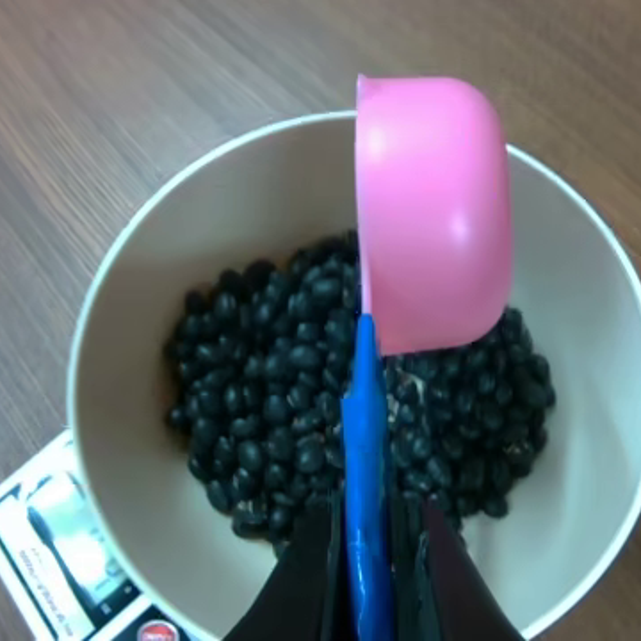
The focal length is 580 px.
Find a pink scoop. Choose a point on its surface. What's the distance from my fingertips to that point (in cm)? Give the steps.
Where the fingertips would meet: pixel (379, 531), depth ≈ 9.5 cm
Pink scoop: pixel (431, 170), depth ≈ 12.5 cm
Ahead = object depth - fingertip depth = 12.5 - 9.5 = 3.0 cm
Right of the fingertips ≈ 1.1 cm
Down from the fingertips ≈ -6.7 cm
Distance = sqrt(ahead^2 + right^2 + down^2) = sqrt(3.0^2 + 1.1^2 + (-6.7)^2) = 7.4 cm
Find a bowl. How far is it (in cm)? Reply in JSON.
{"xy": [262, 196], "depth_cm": 20.9}
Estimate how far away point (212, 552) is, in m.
0.18
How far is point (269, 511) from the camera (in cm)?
19.4
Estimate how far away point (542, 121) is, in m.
0.32
